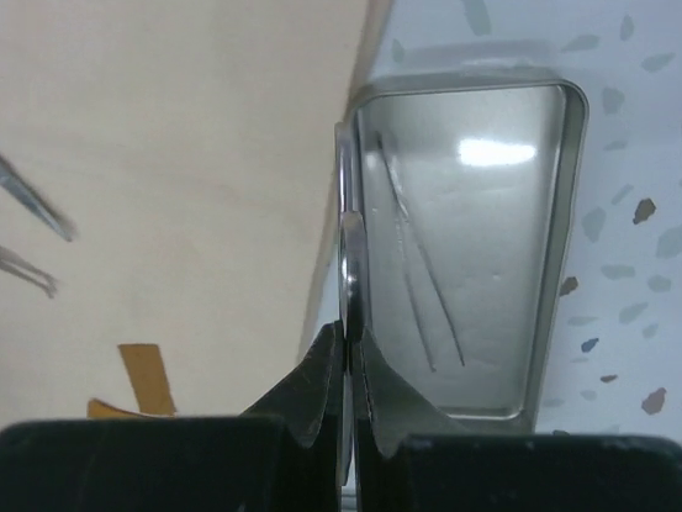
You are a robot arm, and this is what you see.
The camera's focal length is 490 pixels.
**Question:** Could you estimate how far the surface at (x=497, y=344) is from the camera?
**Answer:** Roughly 0.262m.

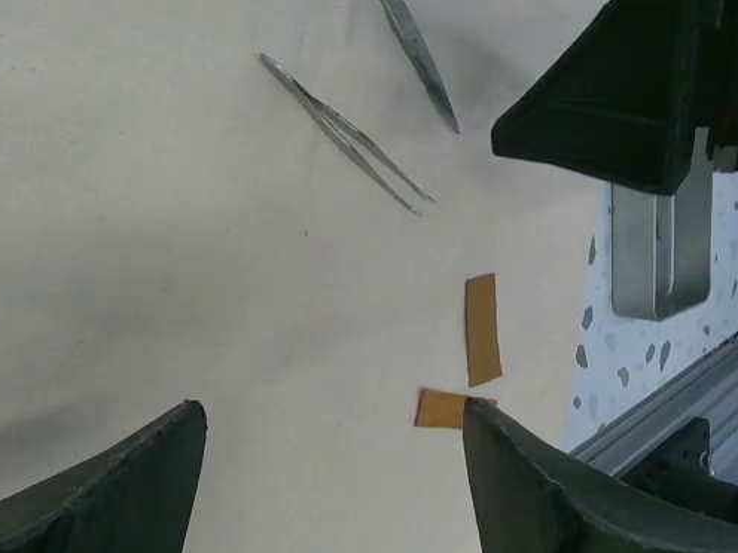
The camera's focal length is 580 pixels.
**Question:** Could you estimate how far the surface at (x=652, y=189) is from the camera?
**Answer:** Roughly 0.204m.

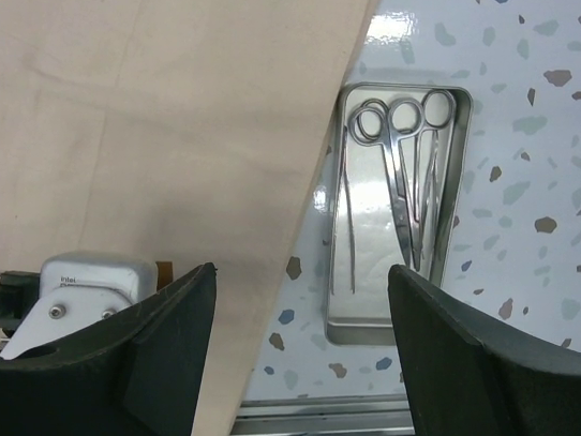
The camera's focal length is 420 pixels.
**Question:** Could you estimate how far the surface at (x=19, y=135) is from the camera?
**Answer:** Roughly 0.303m.

